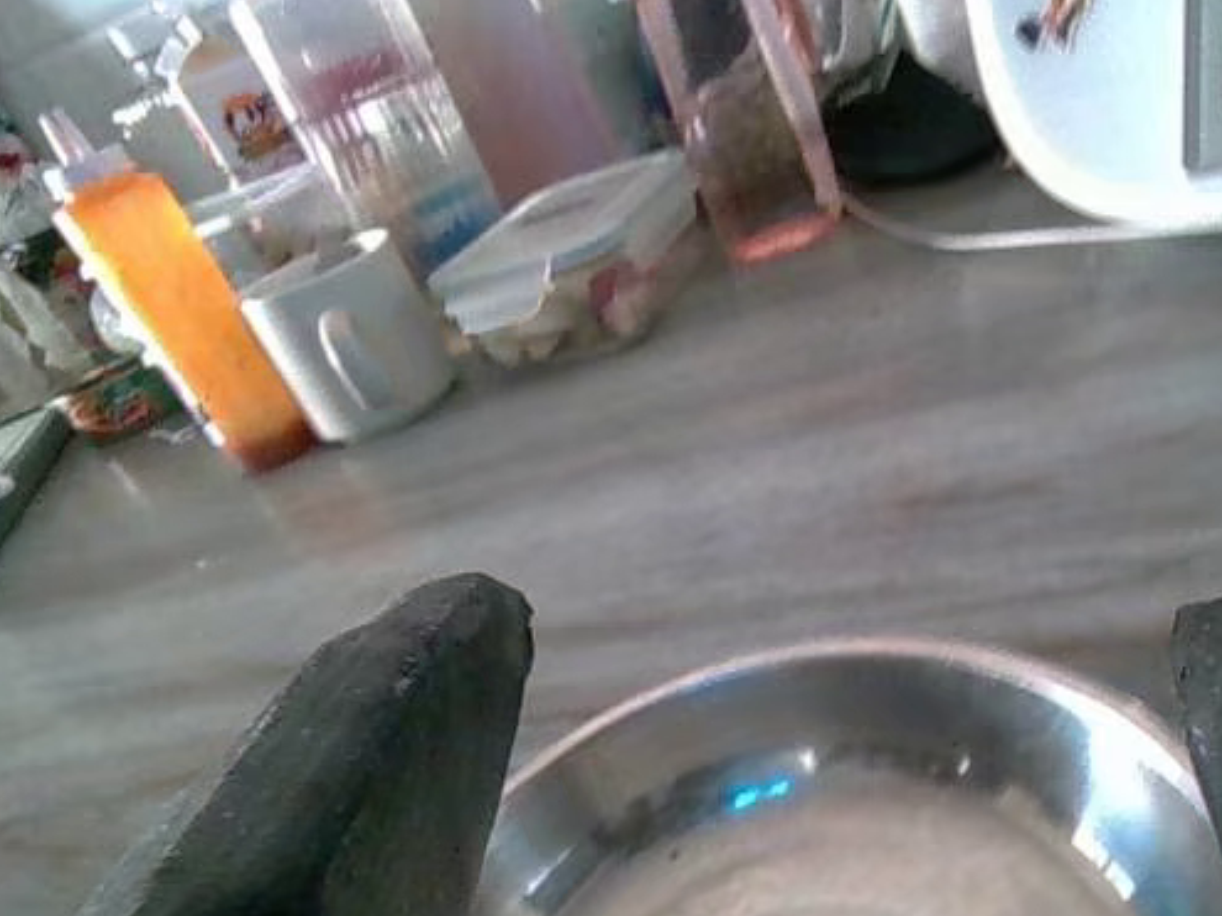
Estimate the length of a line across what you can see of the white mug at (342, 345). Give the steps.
Physical size ≈ 8.2 cm
Edge pixels: (283, 379), (425, 300)
Apparent size = √((425 − 283)² + (379 − 300)²) = 162 px
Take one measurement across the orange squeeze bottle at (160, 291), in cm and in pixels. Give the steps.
Physical size ≈ 4.9 cm
Edge pixels: (128, 313), (213, 258)
Apparent size = √((213 − 128)² + (313 − 258)²) = 101 px
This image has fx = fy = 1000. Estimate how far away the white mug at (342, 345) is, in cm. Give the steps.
Distance from the camera = focal length × physical size ÷ apparent size = 1000 × 8.2 ÷ 162 = 50.6 cm
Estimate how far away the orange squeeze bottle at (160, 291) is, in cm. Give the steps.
Distance from the camera = focal length × physical size ÷ apparent size = 1000 × 4.9 ÷ 101 = 48.5 cm
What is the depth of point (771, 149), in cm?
55.1
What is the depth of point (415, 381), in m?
0.514
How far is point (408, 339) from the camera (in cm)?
50.7
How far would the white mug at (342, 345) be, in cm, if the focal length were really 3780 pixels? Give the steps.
Distance from the camera = focal length × physical size ÷ apparent size = 3780 × 8.2 ÷ 162 = 191.3 cm
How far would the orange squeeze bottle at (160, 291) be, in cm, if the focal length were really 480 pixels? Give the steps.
Distance from the camera = focal length × physical size ÷ apparent size = 480 × 4.9 ÷ 101 = 23.3 cm
